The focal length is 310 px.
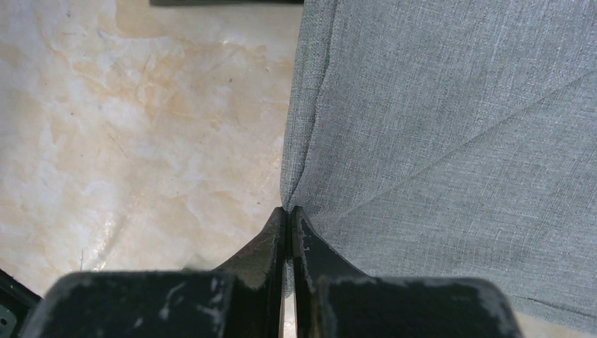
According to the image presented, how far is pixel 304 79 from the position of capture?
0.166 metres

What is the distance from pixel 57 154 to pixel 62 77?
55mm

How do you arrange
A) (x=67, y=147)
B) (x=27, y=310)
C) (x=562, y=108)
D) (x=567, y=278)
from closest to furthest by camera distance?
(x=562, y=108) → (x=567, y=278) → (x=67, y=147) → (x=27, y=310)

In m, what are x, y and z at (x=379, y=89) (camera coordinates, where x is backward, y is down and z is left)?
(-0.169, -0.046, -0.045)

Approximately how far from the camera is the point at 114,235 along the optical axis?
0.224 m

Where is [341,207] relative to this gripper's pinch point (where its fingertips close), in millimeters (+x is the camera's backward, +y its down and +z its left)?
(-36, 2, -30)

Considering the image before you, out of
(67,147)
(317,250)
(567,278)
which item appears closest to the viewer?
(317,250)

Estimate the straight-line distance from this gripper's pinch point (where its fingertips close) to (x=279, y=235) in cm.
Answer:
4.4

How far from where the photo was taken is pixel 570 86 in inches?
5.97

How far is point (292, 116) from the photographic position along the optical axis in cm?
17.3

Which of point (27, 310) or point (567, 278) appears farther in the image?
point (27, 310)

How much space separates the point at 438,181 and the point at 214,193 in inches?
5.51

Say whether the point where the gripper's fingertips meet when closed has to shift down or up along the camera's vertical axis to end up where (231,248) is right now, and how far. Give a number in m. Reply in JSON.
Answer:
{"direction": "down", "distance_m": 0.033}

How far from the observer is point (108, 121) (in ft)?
0.658

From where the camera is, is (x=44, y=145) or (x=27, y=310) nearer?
(x=44, y=145)

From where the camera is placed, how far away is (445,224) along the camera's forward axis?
0.181 meters

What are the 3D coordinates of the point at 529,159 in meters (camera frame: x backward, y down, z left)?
(-0.166, -0.006, -0.127)

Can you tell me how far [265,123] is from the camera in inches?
7.25

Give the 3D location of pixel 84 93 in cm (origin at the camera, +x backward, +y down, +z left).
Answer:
(-19.8, -5.1, 14.1)

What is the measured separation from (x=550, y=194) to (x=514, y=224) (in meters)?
0.025

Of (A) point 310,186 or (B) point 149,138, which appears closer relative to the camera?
(A) point 310,186

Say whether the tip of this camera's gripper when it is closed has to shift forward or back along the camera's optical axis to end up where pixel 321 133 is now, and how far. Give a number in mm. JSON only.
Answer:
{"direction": "forward", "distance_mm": 23}

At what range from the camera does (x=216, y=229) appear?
0.209 meters

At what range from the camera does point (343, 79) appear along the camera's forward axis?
6.54 inches

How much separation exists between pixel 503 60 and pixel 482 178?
0.208ft

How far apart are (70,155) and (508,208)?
0.940ft

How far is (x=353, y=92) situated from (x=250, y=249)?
112mm
